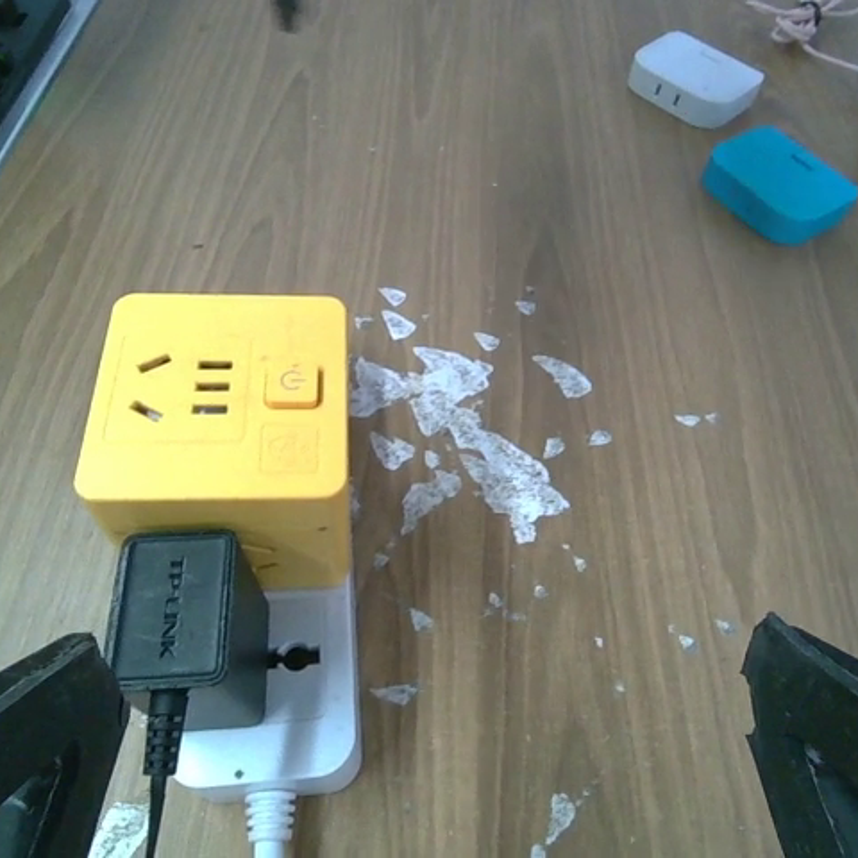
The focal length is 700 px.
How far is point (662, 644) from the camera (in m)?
0.231
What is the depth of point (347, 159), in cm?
35.7
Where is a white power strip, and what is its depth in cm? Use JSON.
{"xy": [302, 751], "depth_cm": 17.8}
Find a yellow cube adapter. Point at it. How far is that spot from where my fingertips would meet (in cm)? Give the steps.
Where the fingertips would meet: pixel (433, 672), depth ≈ 9.6 cm
Yellow cube adapter: pixel (218, 410), depth ≈ 16.1 cm
Forward = object depth - fingertip depth = 16.1 - 9.6 = 6.5 cm
Right of the fingertips ≈ -4.9 cm
Down from the fingertips ≈ -3.8 cm
Straight-line distance = sqrt(forward^2 + right^2 + down^2) = sqrt(6.5^2 + (-4.9)^2 + (-3.8)^2) = 9.0 cm
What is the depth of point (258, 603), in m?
0.181
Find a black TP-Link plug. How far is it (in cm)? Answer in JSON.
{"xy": [186, 639], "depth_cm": 14.5}
